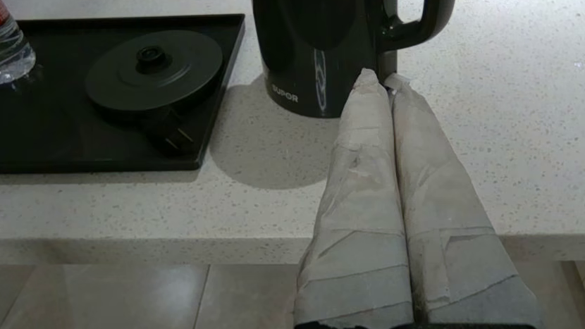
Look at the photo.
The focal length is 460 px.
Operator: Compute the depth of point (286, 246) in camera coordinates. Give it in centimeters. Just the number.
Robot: 35.4
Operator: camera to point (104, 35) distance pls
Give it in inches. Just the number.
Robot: 22.3
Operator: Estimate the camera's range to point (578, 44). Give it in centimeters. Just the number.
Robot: 45.5
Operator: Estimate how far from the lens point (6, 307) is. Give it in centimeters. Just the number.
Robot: 134.3
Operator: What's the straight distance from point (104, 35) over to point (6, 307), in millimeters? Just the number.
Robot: 1081
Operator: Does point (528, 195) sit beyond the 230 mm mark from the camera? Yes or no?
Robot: yes
